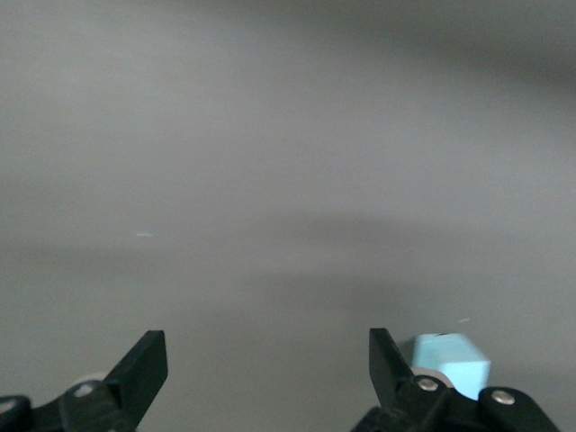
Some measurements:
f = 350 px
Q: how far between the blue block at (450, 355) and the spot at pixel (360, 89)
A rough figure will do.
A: I get 34 cm.
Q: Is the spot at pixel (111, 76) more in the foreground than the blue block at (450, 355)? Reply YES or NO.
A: YES
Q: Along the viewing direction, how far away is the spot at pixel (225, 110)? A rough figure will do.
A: The camera is 38 cm from the spot at pixel (225, 110).
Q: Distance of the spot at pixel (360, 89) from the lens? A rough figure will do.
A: 38 cm.
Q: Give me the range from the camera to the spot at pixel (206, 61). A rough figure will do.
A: About 36 cm from the camera.
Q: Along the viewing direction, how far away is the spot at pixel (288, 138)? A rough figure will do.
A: 39 cm or so.
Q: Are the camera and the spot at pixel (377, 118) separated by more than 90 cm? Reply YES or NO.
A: NO
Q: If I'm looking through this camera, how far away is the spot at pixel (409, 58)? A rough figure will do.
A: The spot at pixel (409, 58) sits about 38 cm away.
